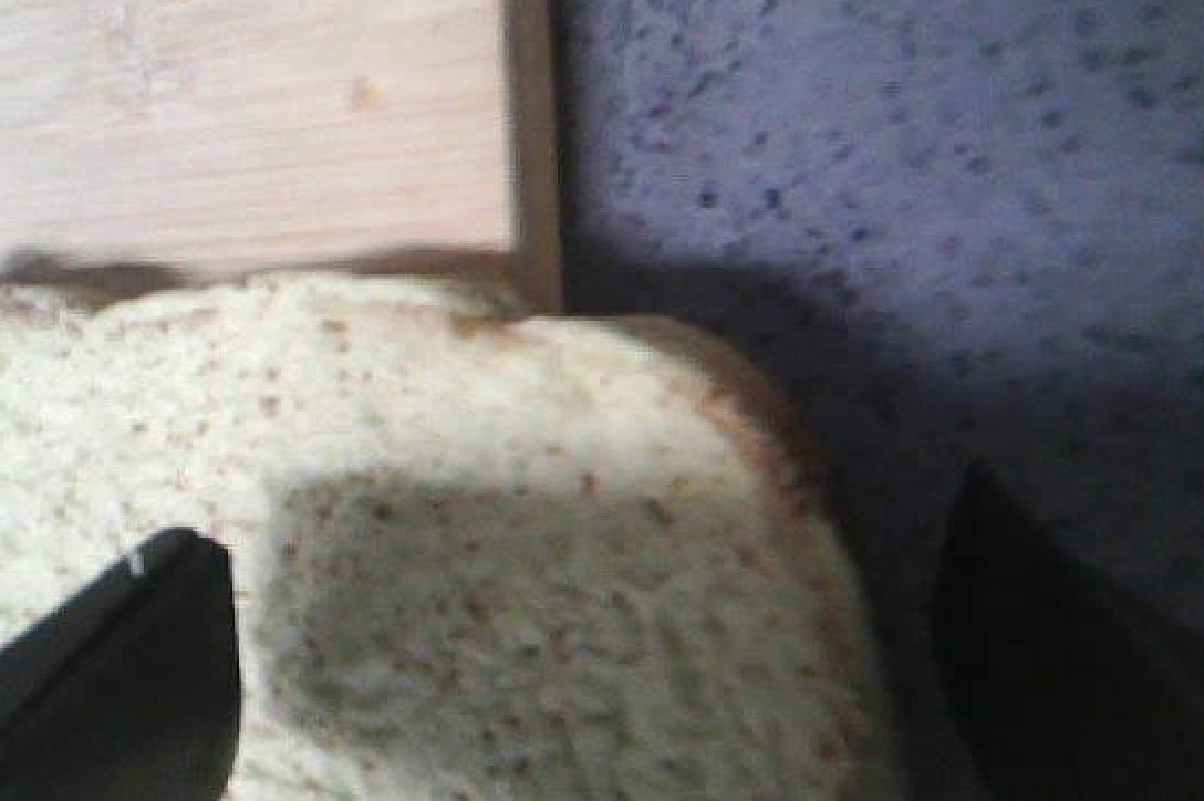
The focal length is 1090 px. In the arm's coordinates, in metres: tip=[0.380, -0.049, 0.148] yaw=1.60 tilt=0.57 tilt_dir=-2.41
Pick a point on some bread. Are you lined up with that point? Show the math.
Bread: at (552, 614)
Spot straight below the gripper: (611, 585)
Error right in the picture ~ -0.007 m
Error up in the picture ~ -0.004 m
Picture right, in the arm's axes = (cos(yaw), sin(yaw)) = (cos(1.60), sin(1.60)) = (-0.029, 1.000)
Picture up, in the arm's axes = (-sin(yaw), cos(yaw)) = (-1.000, -0.029)
Move = error right * picture right + error up * picture up = -0.007 * (-0.029, 1.000) + (-0.004) * (-1.000, -0.029) = (0.004, -0.007) m
New position = tip + move = (0.380, -0.049) + (0.004, -0.007) = (0.384, -0.056) m
Distance to move = sqrt(0.004**2 + (-0.007)**2) = 0.008 m
Lined up (within 0.02 m)? 0.008 < 0.02, so yes
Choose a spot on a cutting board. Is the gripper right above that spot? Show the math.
Cutting board: at (251, 49)
Spot straight below the gripper: (611, 585)
Error right in the picture ~ -0.061 m
Error up in the picture ~ 0.075 m
Picture right, in the arm's axes = (cos(yaw), sin(yaw)) = (cos(1.60), sin(1.60)) = (-0.029, 1.000)
Picture up, in the arm's axes = (-sin(yaw), cos(yaw)) = (-1.000, -0.029)
Move = error right * picture right + error up * picture up = -0.061 * (-0.029, 1.000) + 0.075 * (-1.000, -0.029) = (-0.073, -0.063) m
New position = tip + move = (0.380, -0.049) + (-0.073, -0.063) = (0.307, -0.112) m
Distance to move = sqrt((-0.073)**2 + (-0.063)**2) = 0.096 m
Lined up (within 0.02 m)? 0.096 >= 0.02, so no
